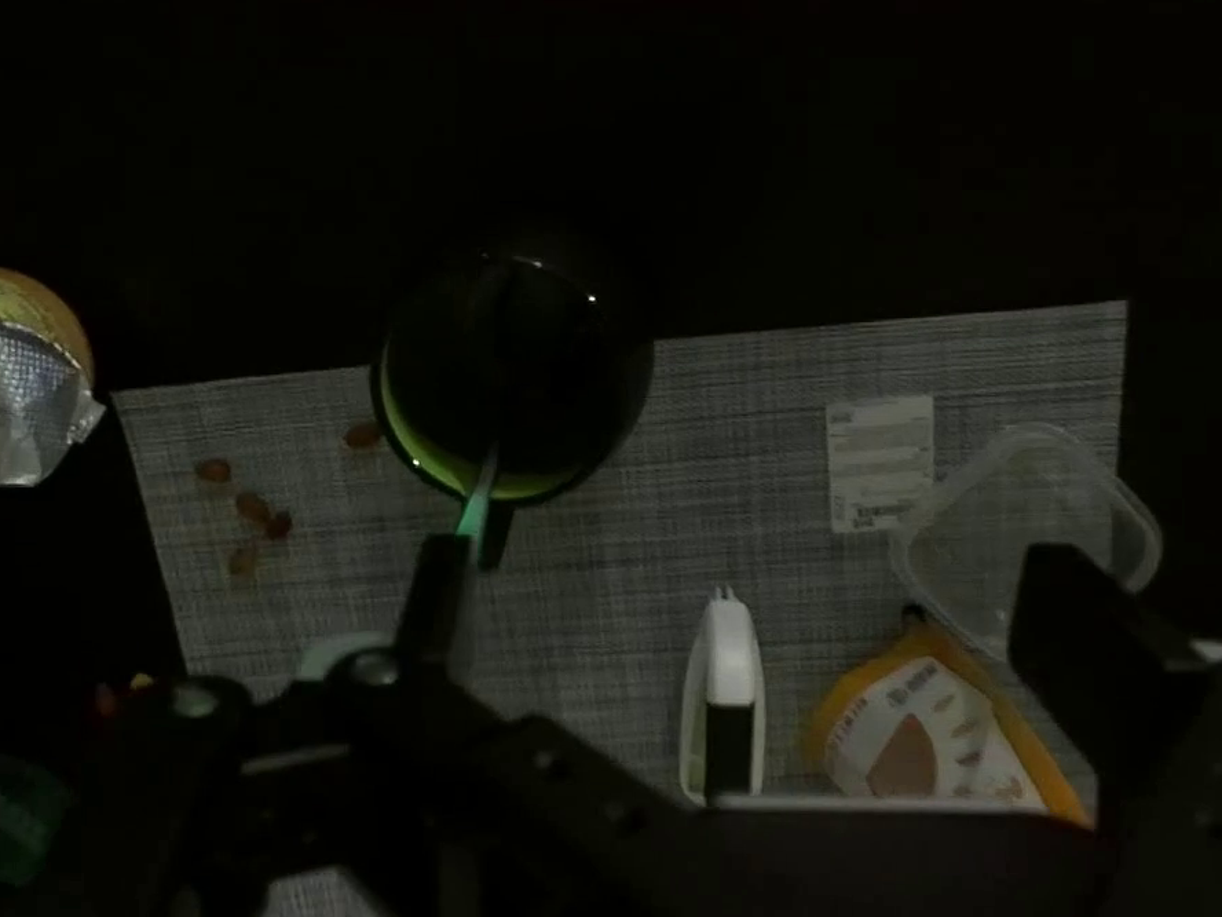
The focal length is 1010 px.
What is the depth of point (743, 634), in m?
0.435
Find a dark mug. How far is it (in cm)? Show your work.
Position in the image: (516, 353)
Opposite edges: (410, 467), (614, 272)
Span in pixels = √((614 - 410)² + (467 - 272)²) = 282 px
Physical span ≈ 9.9 cm
Distance = focal length × physical span / span in pixels = 1010 × 9.9 / 282 = 35.5 cm
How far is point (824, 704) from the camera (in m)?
0.463
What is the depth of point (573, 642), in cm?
49.3
